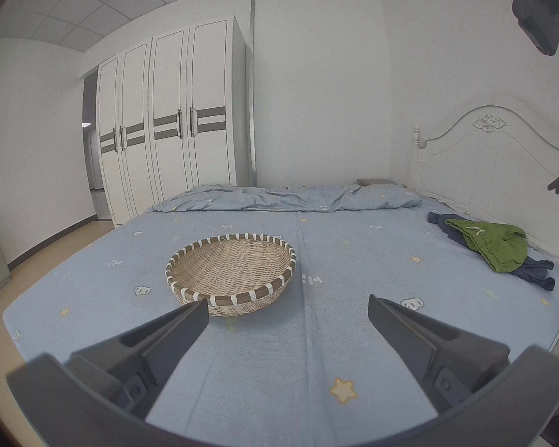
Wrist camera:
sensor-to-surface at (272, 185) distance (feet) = 6.1
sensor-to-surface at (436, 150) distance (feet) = 3.1
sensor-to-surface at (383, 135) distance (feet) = 5.4
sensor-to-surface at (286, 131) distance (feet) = 5.6
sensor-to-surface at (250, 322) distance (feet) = 1.0
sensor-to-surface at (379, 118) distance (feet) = 5.2
